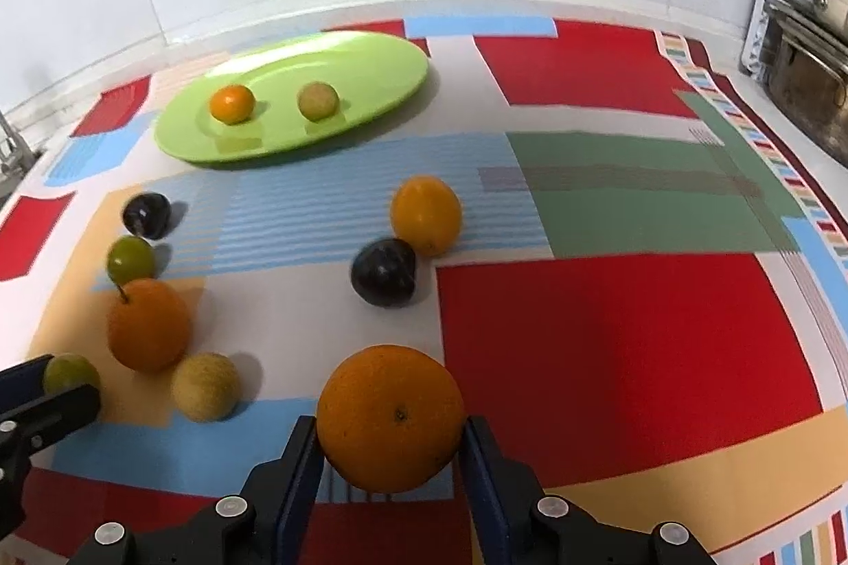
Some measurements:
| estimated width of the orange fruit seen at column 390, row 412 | 3.8 cm |
